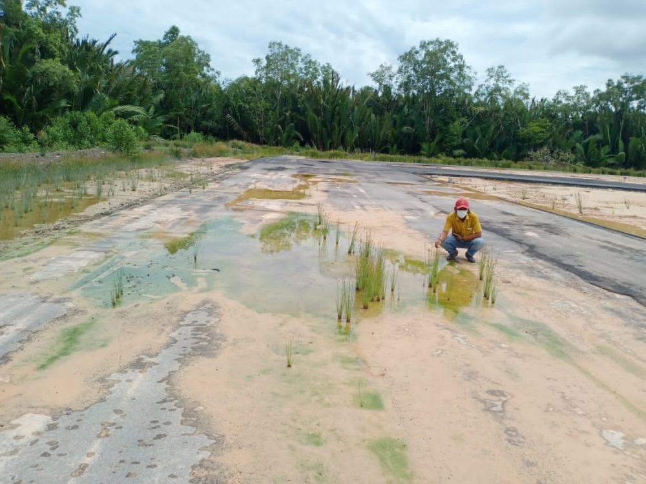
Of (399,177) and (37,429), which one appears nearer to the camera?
(37,429)

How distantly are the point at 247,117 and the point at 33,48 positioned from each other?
18.8 metres

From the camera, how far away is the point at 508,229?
9.98 meters

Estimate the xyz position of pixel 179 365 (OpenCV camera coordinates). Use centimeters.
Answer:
(-98, 85, 365)

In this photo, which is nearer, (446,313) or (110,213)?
(446,313)

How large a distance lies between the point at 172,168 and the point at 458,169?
56.2 feet

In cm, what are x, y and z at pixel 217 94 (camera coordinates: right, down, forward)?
(-849, -1186, 4266)

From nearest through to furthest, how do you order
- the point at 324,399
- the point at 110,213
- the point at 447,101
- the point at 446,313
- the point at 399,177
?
the point at 324,399, the point at 446,313, the point at 110,213, the point at 399,177, the point at 447,101

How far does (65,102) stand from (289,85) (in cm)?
2322

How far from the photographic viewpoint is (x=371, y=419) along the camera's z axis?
312 cm

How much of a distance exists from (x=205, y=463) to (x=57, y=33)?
27.7 m

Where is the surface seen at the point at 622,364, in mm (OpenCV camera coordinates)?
(2307, 943, 4090)

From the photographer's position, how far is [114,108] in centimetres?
2480

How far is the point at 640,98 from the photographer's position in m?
42.7

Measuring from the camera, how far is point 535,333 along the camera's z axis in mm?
4672

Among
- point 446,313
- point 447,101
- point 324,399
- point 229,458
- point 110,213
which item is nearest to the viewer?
point 229,458

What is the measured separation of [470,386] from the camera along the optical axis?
3605 millimetres

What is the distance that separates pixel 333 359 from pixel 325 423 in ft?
2.91

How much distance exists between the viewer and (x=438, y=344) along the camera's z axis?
4.33 meters

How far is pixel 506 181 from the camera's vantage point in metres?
22.5

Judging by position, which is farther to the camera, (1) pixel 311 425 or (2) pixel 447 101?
(2) pixel 447 101

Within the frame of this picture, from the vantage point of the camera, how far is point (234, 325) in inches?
176

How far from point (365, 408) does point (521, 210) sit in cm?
1082
